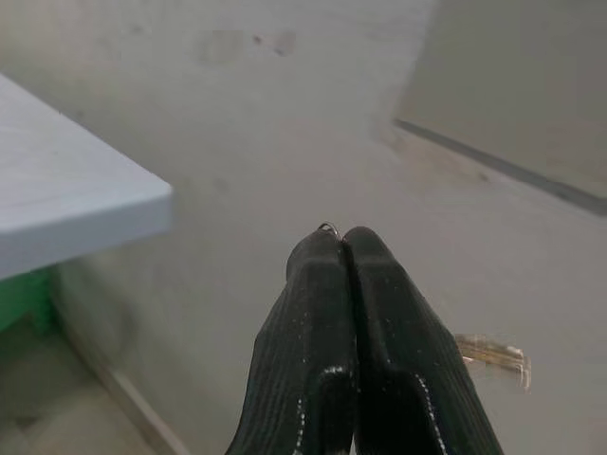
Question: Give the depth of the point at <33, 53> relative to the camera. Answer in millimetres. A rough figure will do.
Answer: 887

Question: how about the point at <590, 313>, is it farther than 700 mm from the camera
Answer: no

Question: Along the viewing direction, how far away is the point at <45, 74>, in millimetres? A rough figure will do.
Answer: 883

